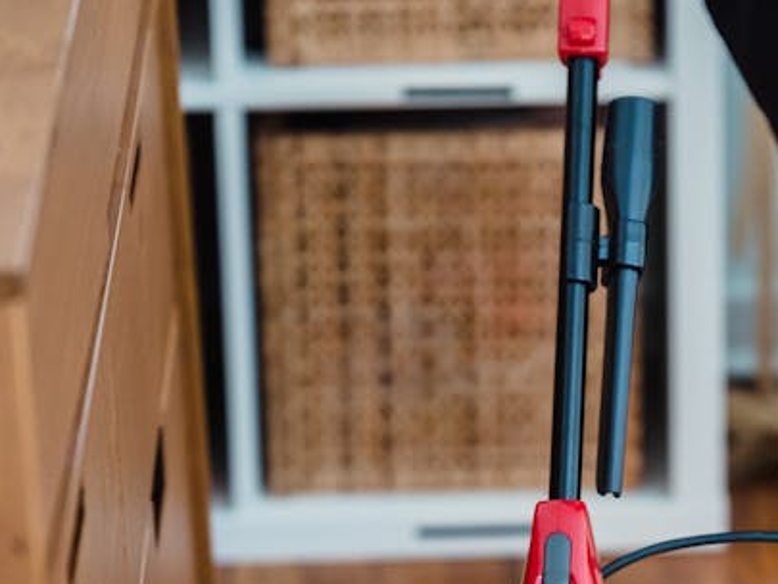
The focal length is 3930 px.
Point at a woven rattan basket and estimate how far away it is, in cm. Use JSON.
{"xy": [410, 304], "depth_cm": 337.1}
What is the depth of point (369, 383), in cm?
341.2
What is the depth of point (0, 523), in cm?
192.8
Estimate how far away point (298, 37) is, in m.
3.25
